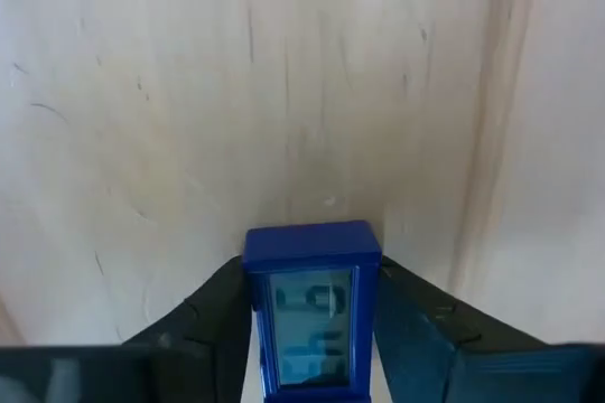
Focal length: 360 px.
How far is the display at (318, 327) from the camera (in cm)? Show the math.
Actual size: about 2.1 cm
Edges: (273, 328), (349, 327)
Size in the image = sqrt((349 - 273)^2 + (328 - 327)^2) = 76 px
Depth = focal length * actual size / size in the image = 360 * 2.1 / 76 = 9.9 cm
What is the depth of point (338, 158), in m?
0.09
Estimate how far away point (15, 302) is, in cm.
11.3
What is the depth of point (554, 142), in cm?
8.9
